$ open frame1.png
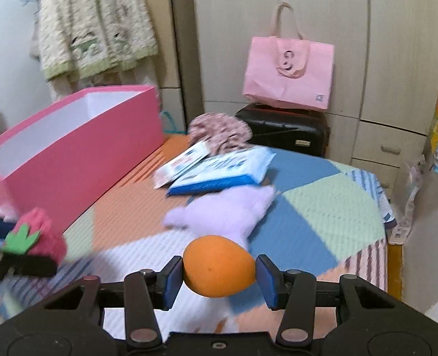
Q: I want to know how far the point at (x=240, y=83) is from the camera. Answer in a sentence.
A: The range from the camera to the point at (x=240, y=83) is 1.053 meters.
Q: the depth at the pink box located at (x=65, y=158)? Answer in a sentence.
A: The distance from the camera to the pink box located at (x=65, y=158) is 0.271 meters.
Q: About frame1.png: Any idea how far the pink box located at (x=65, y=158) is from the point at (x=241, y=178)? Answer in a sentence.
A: The vector from the pink box located at (x=65, y=158) to the point at (x=241, y=178) has a length of 0.213 meters.
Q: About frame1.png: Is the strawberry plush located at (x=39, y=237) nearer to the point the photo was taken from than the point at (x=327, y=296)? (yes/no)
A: no
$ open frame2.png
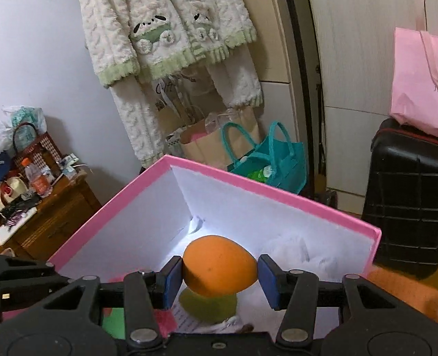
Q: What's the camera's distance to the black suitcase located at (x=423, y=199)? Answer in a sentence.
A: The distance between the lens and the black suitcase located at (x=423, y=199) is 0.530 meters.
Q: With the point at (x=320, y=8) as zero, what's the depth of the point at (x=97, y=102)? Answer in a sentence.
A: Measured from the camera, the point at (x=97, y=102) sits behind the point at (x=320, y=8) by 0.611 meters.
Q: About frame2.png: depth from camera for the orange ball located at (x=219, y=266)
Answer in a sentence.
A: By my estimate, the orange ball located at (x=219, y=266) is 0.129 meters from the camera.
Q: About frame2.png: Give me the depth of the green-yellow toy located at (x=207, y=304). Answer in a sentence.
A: By my estimate, the green-yellow toy located at (x=207, y=304) is 0.205 meters from the camera.
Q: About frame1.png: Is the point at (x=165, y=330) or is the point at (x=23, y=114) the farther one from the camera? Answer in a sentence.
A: Of the point at (x=165, y=330) and the point at (x=23, y=114), the more remote from the camera is the point at (x=23, y=114).
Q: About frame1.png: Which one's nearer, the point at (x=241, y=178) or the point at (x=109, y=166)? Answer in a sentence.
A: From the camera's viewpoint, the closer of the point at (x=241, y=178) and the point at (x=109, y=166) is the point at (x=241, y=178).
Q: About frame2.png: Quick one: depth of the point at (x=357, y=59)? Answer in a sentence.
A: The estimated depth of the point at (x=357, y=59) from the camera is 0.639 meters.
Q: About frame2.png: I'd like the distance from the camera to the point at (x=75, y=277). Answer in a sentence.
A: The point at (x=75, y=277) appears at a camera distance of 0.198 meters.
